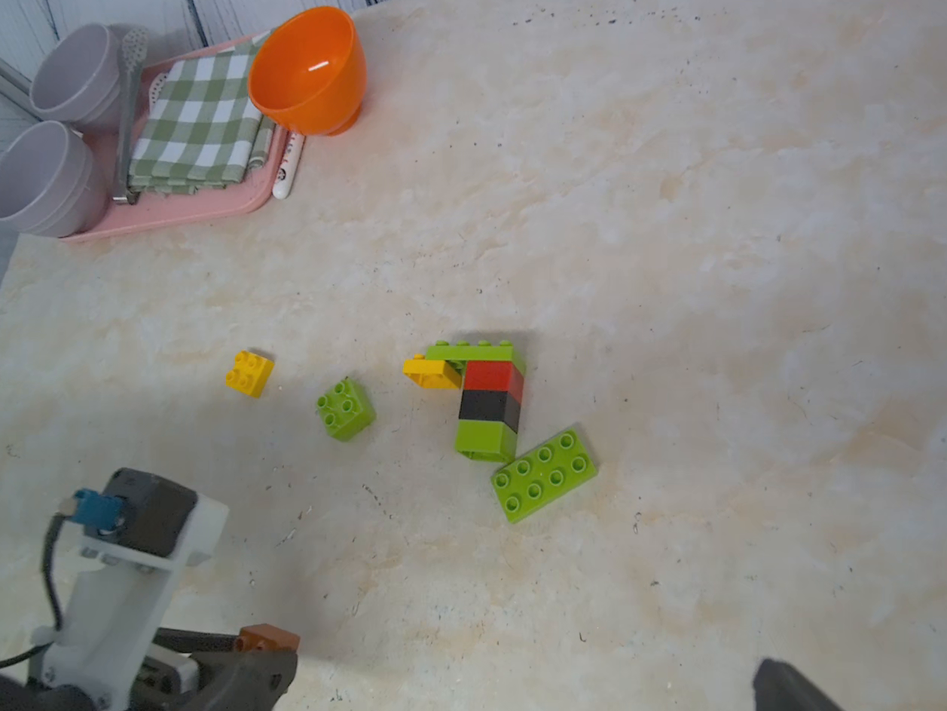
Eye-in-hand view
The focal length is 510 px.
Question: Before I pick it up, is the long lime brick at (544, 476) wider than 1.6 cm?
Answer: yep

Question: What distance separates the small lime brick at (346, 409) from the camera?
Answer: 36.7 cm

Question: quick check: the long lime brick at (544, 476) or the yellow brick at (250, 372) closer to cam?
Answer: the long lime brick

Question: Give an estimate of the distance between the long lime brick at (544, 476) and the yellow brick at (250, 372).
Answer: 26.5 cm

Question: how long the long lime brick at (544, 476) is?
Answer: 6.4 cm

